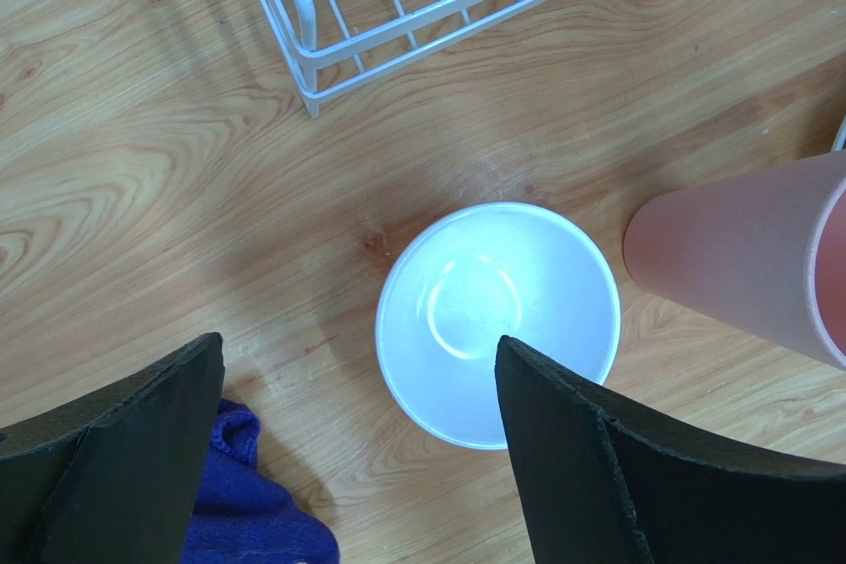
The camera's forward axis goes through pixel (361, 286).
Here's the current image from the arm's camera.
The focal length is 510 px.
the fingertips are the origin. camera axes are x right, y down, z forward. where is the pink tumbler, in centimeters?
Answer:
(15.1, -3.6, 5.1)
